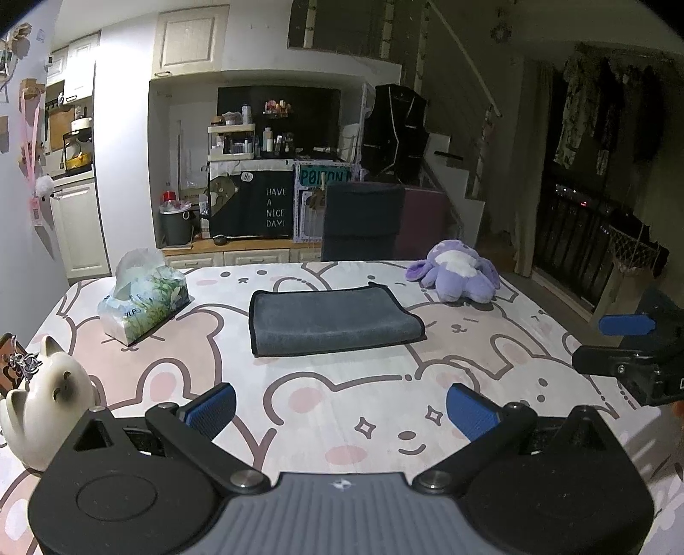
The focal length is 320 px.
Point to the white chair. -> The camera can't see the white chair from here.
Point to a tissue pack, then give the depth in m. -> 143,301, 0.49 meters
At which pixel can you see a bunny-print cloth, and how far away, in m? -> 342,384, 0.47 meters
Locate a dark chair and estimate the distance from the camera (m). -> 363,222, 1.45 meters
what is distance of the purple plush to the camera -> approximately 0.69 meters
